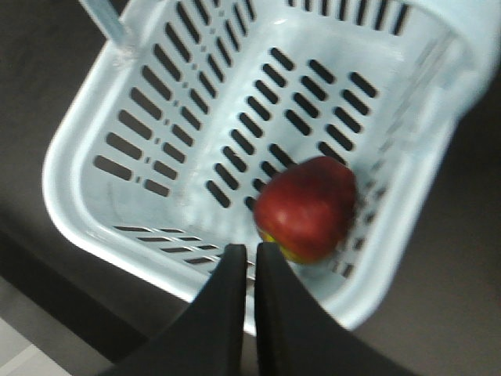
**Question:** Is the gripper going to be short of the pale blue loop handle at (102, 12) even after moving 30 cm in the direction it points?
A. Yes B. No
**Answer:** B

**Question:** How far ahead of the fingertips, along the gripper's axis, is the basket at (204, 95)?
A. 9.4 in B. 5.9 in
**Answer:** A

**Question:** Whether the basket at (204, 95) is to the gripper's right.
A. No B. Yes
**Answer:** A

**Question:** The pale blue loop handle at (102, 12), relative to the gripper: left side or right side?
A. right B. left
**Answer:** B

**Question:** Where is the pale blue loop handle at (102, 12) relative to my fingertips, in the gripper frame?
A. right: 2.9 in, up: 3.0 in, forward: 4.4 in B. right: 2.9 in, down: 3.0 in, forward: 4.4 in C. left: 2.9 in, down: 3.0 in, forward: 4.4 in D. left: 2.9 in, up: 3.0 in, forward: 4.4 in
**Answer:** D

